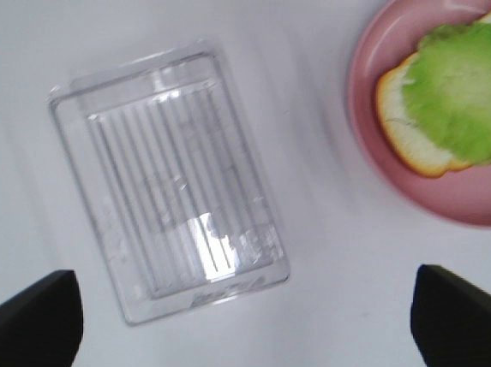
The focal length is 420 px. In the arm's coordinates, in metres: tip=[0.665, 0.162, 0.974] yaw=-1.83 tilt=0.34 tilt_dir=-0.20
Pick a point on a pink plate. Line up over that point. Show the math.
Pink plate: at (477, 196)
Where the gripper would land: (247, 216)
Offset right in the picture ≈ 0.191 m
Offset up in the picture ≈ 0.021 m
Picture right, in the arm's axes = (cos(yaw), sin(yaw)) = (cos(-1.83), sin(-1.83)) = (-0.256, -0.967)
Picture up, in the arm's axes = (-sin(yaw), cos(yaw)) = (0.967, -0.256)
Move = offset right * picture right + offset up * picture up = 0.191 * (-0.256, -0.967) + 0.021 * (0.967, -0.256) = (-0.029, -0.190) m
Target = tip + move = (0.665, 0.162) + (-0.029, -0.190) = (0.636, -0.028) m
Length of the move = sqrt((-0.029)^2 + (-0.190)^2) = 0.192 m
Lined up to begin with (within 0.02 m)? 0.192 >= 0.02, so no
